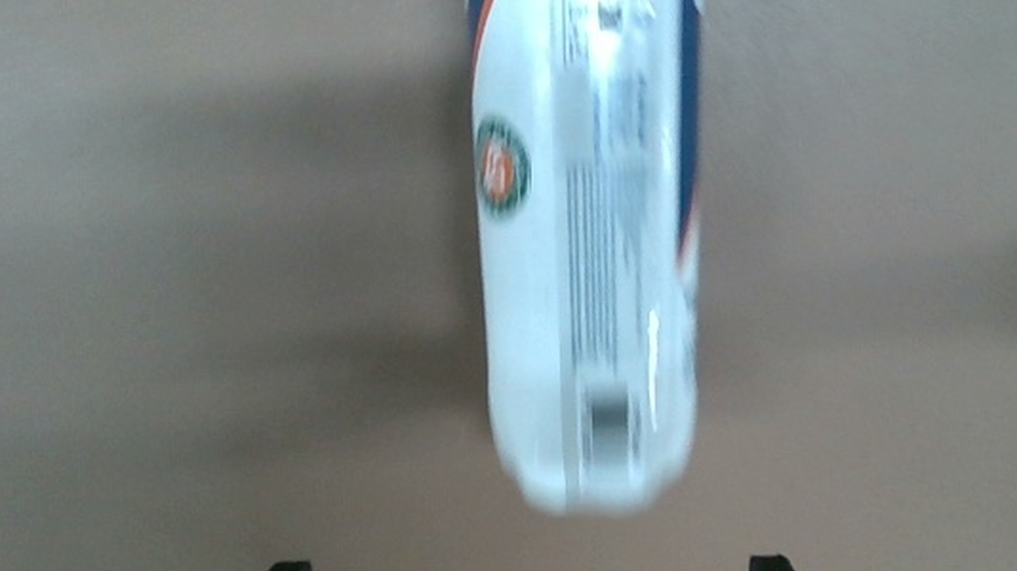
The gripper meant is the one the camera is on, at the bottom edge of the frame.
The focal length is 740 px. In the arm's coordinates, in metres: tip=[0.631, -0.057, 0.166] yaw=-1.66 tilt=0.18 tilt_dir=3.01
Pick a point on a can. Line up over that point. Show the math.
Can: at (581, 185)
Where the gripper would land: (546, 420)
Gap right in the image ~ 0.012 m
Gap up in the image ~ 0.074 m
Image right, in the arm's axes = (cos(yaw), sin(yaw)) = (cos(-1.66), sin(-1.66)) = (-0.089, -0.996)
Image up, in the arm's axes = (-sin(yaw), cos(yaw)) = (0.996, -0.089)
Move = gap right * image right + gap up * image up = 0.012 * (-0.089, -0.996) + 0.074 * (0.996, -0.089) = (0.073, -0.019) m
New position = tip + move = (0.631, -0.057) + (0.073, -0.019) = (0.704, -0.076) m
Distance to move = sqrt(0.073**2 + (-0.019)**2) = 0.075 m
Lined up before moving (within 0.02 m)? 0.075 >= 0.02, so no
